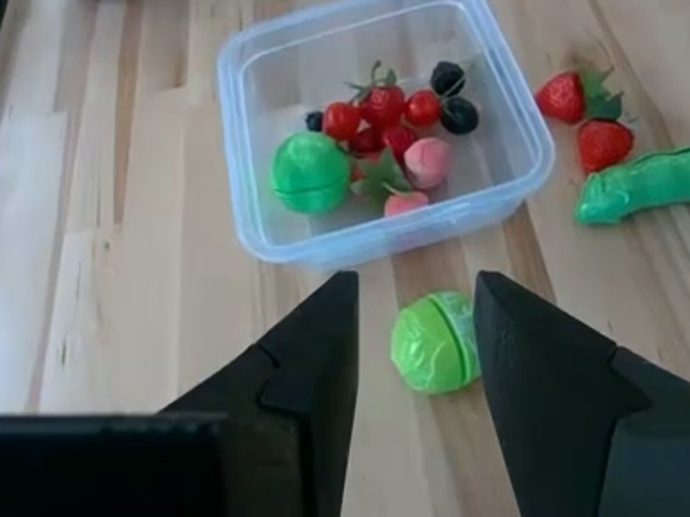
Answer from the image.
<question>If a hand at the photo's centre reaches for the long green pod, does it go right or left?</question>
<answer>right</answer>
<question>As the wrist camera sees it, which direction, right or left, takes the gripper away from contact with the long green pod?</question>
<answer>left</answer>
